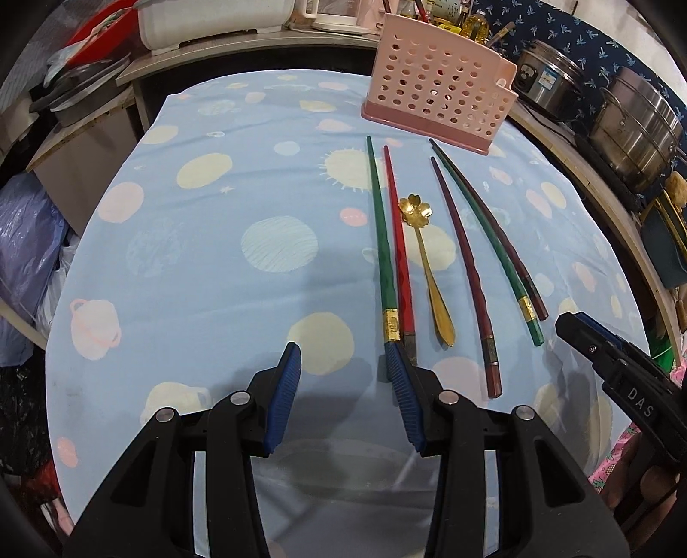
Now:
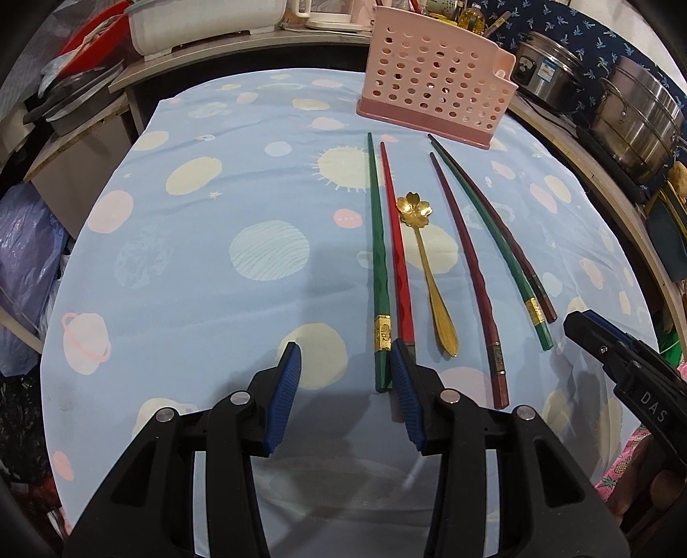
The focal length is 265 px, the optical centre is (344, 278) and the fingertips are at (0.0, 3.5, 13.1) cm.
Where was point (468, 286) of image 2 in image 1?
[464, 284]
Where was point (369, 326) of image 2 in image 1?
[376, 318]
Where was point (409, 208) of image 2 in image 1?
[410, 209]
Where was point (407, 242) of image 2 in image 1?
[408, 240]
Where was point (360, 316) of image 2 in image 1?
[365, 308]
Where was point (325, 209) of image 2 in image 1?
[332, 207]
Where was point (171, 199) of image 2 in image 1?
[183, 193]
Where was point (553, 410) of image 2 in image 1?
[544, 404]
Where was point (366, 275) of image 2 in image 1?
[371, 270]
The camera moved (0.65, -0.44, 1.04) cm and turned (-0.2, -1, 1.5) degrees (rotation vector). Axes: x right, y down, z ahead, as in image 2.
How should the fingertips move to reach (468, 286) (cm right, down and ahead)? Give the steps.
Match in image 1: (464, 284)
Lens distortion: small
Without the rotation = (464, 284) rotated by (0.2, 1, -1.5) degrees = (470, 280)
Disparity in y = 280 - 286 = -6 px, too small to triangulate
Depth ≈ 16.2 cm
Right of the camera ≈ 8.2 cm
Down from the camera ≈ 0.5 cm
From the fingertips = (right, down, depth) - fingertips = (8.2, 0.5, 16.2) - (0.0, 3.5, 13.1) = (8.2, -3.0, 3.1) cm
Between the fingers? no
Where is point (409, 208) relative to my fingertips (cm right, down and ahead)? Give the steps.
Match in image 1: (410, 209)
Lens distortion: small
Without the rotation = (410, 209) rotated by (0.2, 1, -1.5) degrees = (413, 206)
Disparity in x = 413 - 409 = 4 px, too small to triangulate
Depth ≈ 18.2 cm
Right of the camera ≈ 4.7 cm
Down from the camera ≈ -5.1 cm
From the fingertips = (right, down, depth) - fingertips = (4.7, -5.1, 18.2) - (0.0, 3.5, 13.1) = (4.7, -8.6, 5.1) cm
Between the fingers? no
